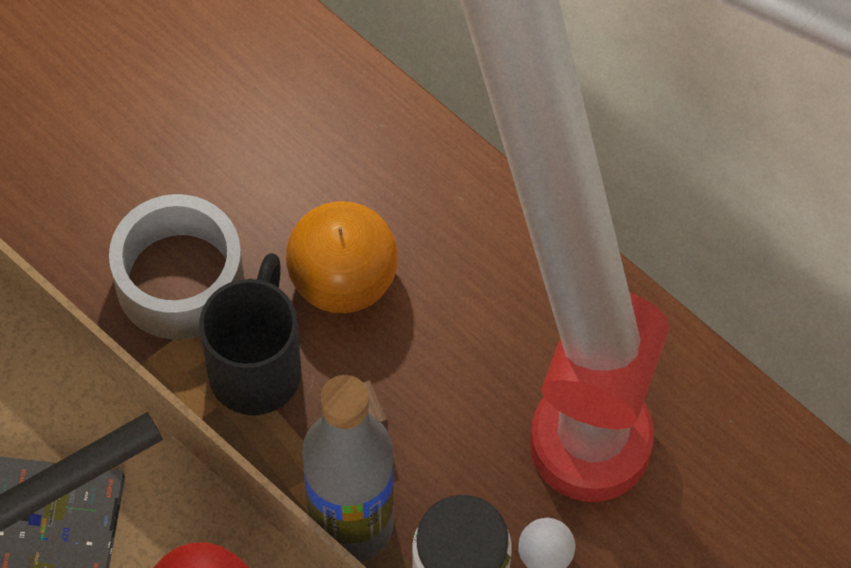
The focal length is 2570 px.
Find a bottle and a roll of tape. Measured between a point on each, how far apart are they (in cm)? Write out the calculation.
Bottle: pixel (350, 470), depth ~ 167.0 cm
Roll of tape: pixel (159, 226), depth ~ 190.0 cm
Gap in the image plane ~ 22.1 cm
Depth gap = 190.0 - 167.0 = 23.0 cm
Distance = sqrt(gap in the image plane**2 + depth gap**2) = sqrt(22.1**2 + 23.0**2) = 31.9 cm
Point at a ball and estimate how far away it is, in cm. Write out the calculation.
Position in the image: (546, 544)
Opposite edges: (519, 543), (574, 543)
Size in pixels = 574 - 519 = 55 px
Real size ~ 3.9 cm
Depth = focal length * real size / size in pixels = 2570 * 3.9 / 55 = 182.2 cm
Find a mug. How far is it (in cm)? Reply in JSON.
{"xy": [251, 338], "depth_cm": 187.9}
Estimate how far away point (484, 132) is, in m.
2.277
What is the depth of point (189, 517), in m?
1.823
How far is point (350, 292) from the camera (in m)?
1.842
